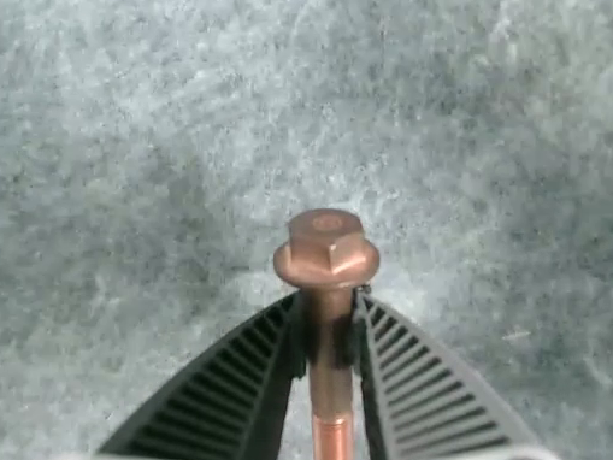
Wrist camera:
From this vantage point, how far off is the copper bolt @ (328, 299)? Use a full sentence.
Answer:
From the viewpoint of this photo, the copper bolt @ (328, 299) is 11.1 centimeters away.
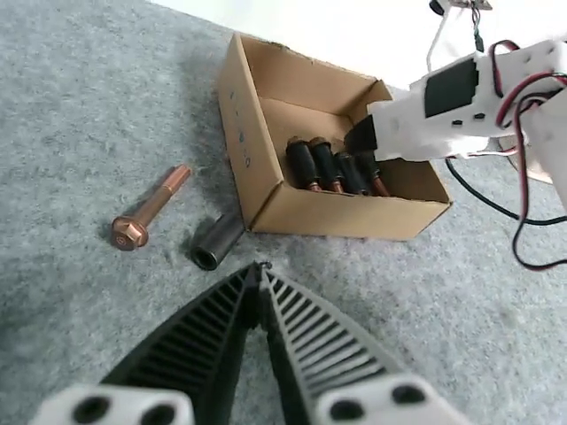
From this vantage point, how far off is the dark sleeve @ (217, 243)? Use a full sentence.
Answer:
From the viewpoint of this photo, the dark sleeve @ (217, 243) is 23.0 centimeters away.
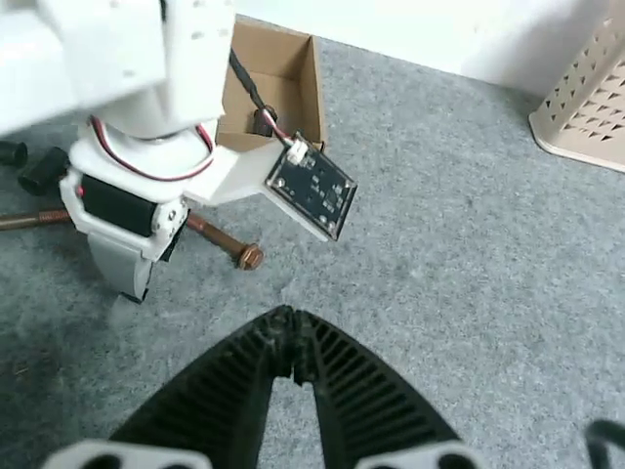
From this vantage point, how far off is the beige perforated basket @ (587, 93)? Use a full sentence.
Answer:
From the viewpoint of this photo, the beige perforated basket @ (587, 93) is 45.8 centimeters away.
